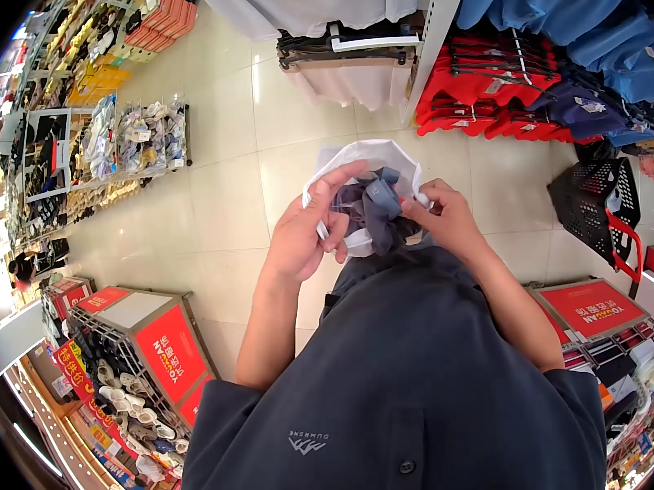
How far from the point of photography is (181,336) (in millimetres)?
1580

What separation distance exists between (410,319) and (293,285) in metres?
0.146

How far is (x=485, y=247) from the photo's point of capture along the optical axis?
279 millimetres

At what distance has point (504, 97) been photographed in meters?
0.485

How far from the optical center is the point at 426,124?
2.839 feet

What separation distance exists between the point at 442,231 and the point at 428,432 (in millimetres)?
238

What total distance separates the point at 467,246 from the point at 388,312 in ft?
0.431

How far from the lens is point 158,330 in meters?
1.447

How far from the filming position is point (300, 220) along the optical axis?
261 millimetres

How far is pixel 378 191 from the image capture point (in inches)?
15.26

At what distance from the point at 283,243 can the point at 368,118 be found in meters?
1.138

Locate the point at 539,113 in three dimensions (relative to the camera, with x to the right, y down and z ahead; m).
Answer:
(0.840, -0.529, 0.627)

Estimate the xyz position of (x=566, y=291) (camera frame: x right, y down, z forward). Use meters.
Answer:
(1.391, 0.278, 0.942)

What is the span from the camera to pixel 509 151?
1.028m

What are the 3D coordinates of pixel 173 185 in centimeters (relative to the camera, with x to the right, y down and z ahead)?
(-119.4, -45.5, 165.1)

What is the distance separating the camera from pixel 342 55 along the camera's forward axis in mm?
448

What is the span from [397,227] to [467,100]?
508 millimetres

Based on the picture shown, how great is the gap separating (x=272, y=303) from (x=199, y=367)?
1.907 meters
